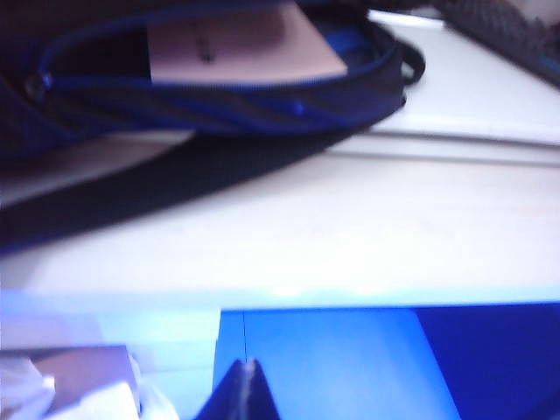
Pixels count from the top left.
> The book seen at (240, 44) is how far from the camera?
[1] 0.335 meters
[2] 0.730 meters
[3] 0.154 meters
[1]
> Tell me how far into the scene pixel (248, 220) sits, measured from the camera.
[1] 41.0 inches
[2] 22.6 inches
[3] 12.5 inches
[3]
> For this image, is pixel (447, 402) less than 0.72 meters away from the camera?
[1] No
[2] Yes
[1]
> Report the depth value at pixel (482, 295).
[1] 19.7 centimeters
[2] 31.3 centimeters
[2]
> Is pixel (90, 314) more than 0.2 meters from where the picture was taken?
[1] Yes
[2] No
[1]
